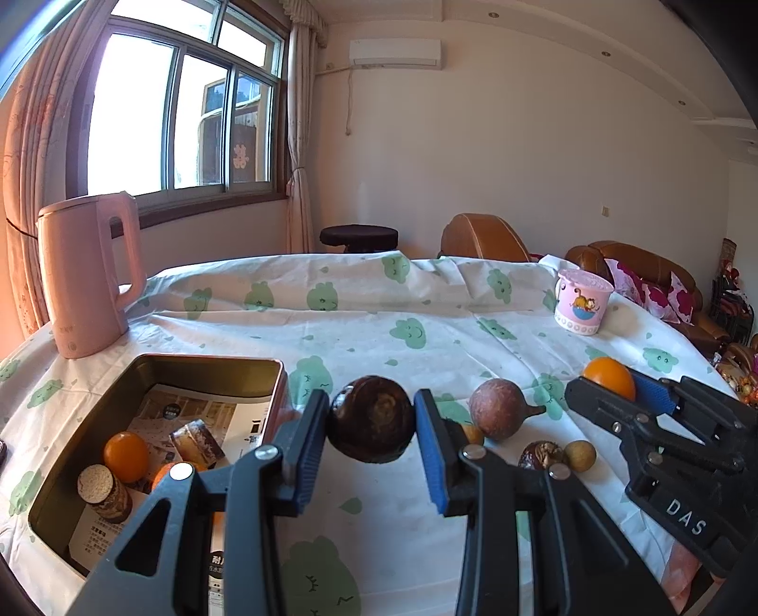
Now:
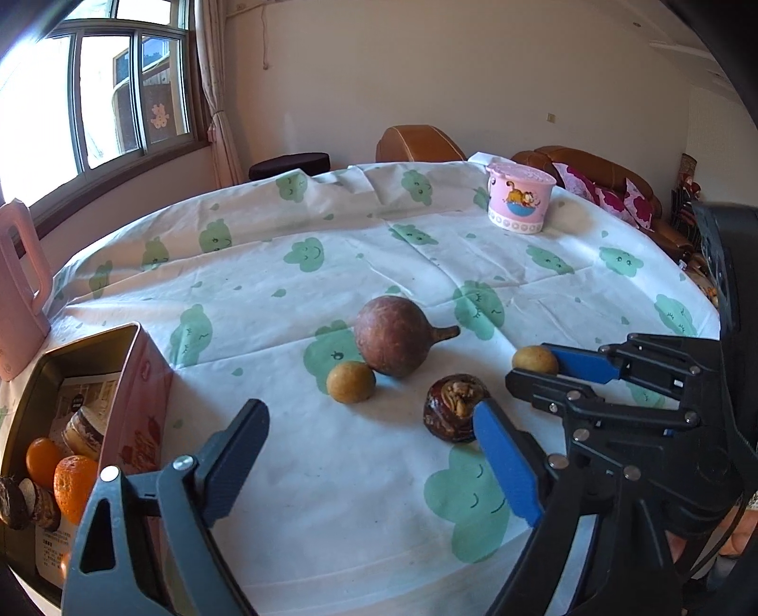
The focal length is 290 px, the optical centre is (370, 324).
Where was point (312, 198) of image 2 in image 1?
[414, 282]
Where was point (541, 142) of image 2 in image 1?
[595, 237]
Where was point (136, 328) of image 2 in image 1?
[278, 365]
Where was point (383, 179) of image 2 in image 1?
[472, 275]
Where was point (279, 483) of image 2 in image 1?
[406, 512]
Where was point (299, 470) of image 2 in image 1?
[423, 502]
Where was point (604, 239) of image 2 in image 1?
[648, 340]
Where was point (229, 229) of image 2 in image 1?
[337, 294]
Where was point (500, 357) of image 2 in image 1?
[567, 434]
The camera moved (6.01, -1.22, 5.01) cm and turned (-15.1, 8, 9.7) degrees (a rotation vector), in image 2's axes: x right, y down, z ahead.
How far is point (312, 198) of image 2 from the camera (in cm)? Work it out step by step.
Match in image 1: (414, 282)
Lens distortion: too large to triangulate
Depth by eye ~ 34.3 cm
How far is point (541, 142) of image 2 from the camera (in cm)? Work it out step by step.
Match in image 1: (595, 237)
Lens distortion: too large to triangulate
Depth by eye ~ 192.6 cm
